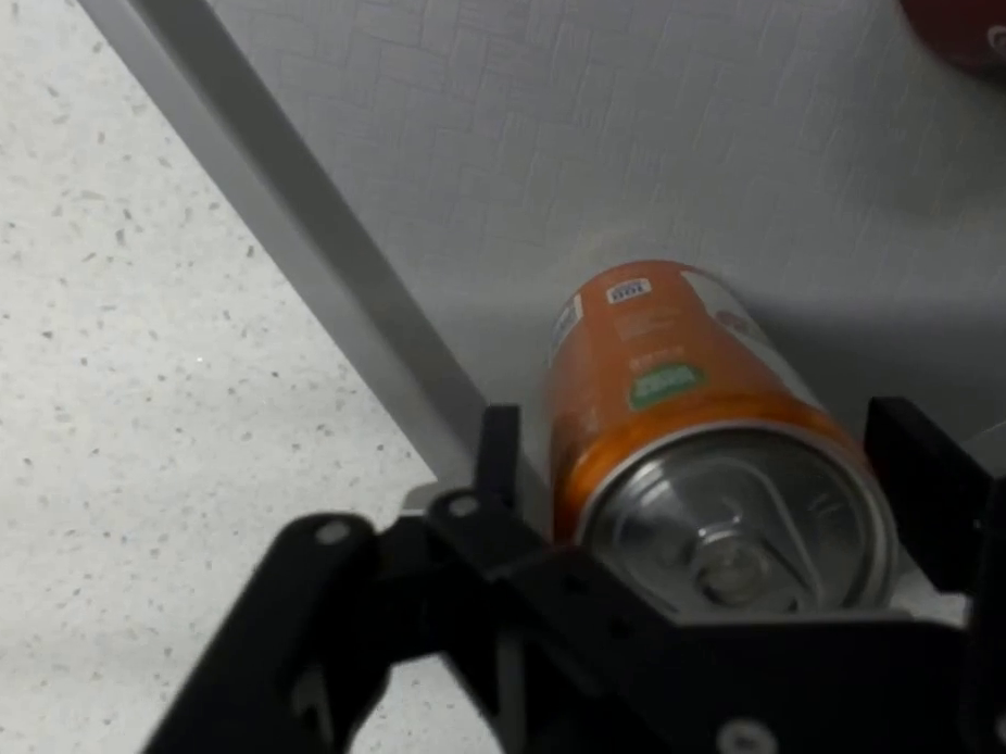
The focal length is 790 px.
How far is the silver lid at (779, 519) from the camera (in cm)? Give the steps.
Real size ≈ 5.1 cm
Edges: (582, 530), (889, 514)
Apparent size = sqrt((889 - 582)^2 + (530 - 514)^2) = 307 px
Distance = focal length * real size / apparent size = 790 * 5.1 / 307 = 13.1 cm
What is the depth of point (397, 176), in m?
0.21
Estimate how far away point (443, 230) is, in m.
0.21
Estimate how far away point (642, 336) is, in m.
0.16
